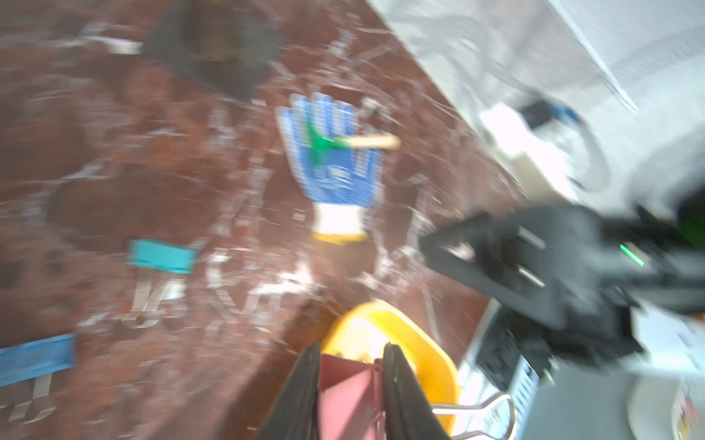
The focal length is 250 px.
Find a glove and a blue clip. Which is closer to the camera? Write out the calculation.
Glove: pixel (339, 184), depth ≈ 36.5 cm
Blue clip: pixel (152, 254), depth ≈ 26.3 cm
Depths: 26.3 < 36.5
Closer: blue clip
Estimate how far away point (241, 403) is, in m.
0.260
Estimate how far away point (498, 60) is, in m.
0.496
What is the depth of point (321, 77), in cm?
41.6
